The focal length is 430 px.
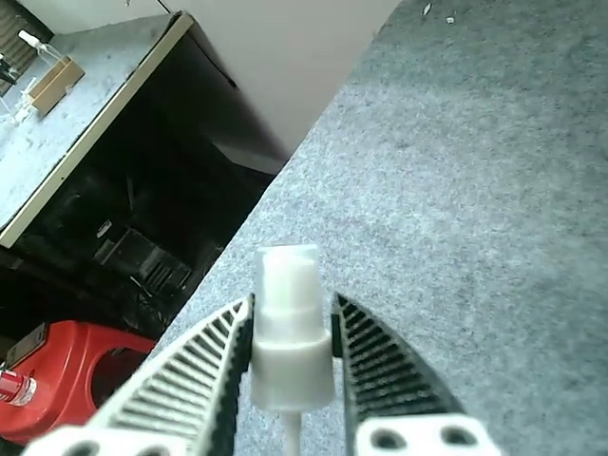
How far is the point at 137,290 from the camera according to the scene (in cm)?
147.6

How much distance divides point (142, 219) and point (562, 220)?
1394 mm

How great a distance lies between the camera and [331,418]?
0.837ft

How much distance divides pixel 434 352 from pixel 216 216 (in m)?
1.374

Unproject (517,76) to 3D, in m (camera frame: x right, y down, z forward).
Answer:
(0.150, -0.109, 0.301)

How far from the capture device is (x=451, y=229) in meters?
0.271

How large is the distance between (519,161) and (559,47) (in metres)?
0.097

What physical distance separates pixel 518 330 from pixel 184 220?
55.93 inches

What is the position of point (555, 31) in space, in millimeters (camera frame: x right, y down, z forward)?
(179, -142, 303)

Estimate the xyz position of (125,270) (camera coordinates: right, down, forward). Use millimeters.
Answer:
(-590, 128, 1442)

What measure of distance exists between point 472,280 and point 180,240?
56.70 inches

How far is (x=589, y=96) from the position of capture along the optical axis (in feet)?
0.882

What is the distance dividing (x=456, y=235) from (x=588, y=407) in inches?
4.40

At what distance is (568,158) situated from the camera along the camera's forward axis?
257 mm

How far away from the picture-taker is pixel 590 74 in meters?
0.276

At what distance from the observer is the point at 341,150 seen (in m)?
0.350

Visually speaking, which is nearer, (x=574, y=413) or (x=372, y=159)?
(x=574, y=413)

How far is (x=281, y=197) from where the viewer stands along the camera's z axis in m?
0.360

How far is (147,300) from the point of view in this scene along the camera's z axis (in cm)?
147.9

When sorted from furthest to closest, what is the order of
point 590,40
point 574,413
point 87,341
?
point 87,341
point 590,40
point 574,413

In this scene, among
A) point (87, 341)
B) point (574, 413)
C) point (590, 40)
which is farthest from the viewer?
point (87, 341)

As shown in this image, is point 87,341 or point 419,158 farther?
point 87,341
